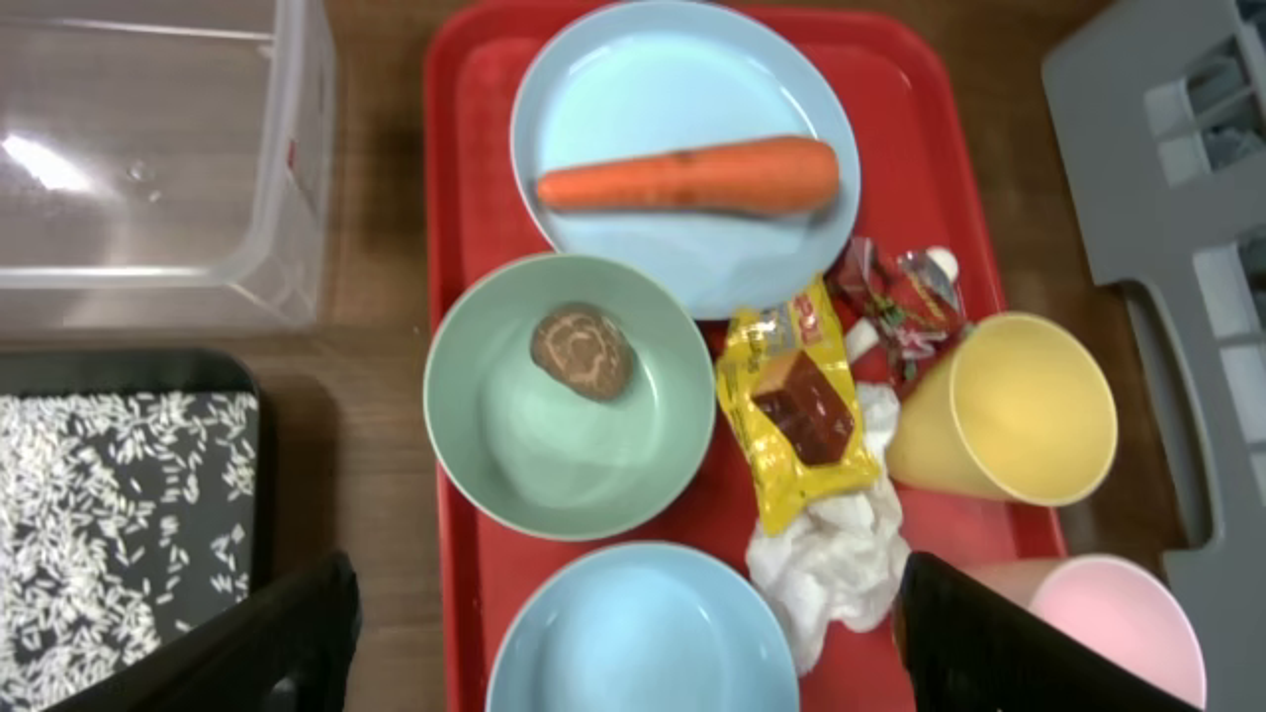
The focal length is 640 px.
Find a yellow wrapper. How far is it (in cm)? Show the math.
Position in the image: (784, 329)
Edges: (761, 311), (826, 495)
Size in pixels = √((826 − 761)² + (495 − 311)²) = 195 px
Real size ≈ 8.6 cm
Distance = focal length × real size ÷ size in pixels = 640 × 8.6 ÷ 195 = 28.2 cm
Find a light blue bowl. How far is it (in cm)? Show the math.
Position in the image: (643, 633)
Edges: (513, 626), (778, 626)
Size in pixels = 778 − 513 = 265 px
Real size ≈ 11.1 cm
Distance = focal length × real size ÷ size in pixels = 640 × 11.1 ÷ 265 = 26.8 cm
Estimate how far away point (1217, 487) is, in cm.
31.8
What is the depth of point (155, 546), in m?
0.26
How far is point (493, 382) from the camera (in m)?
0.30
